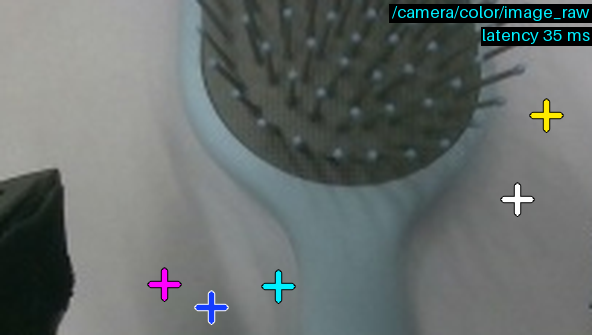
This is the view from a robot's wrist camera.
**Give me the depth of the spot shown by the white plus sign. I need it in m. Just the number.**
0.154

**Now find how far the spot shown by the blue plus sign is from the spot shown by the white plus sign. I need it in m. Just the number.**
0.077

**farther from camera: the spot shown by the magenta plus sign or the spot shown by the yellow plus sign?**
spot shown by the yellow plus sign

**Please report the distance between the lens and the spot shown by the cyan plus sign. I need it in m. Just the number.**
0.142

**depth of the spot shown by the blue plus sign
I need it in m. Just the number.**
0.139

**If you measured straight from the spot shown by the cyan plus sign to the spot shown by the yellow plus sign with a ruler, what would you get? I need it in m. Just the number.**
0.080

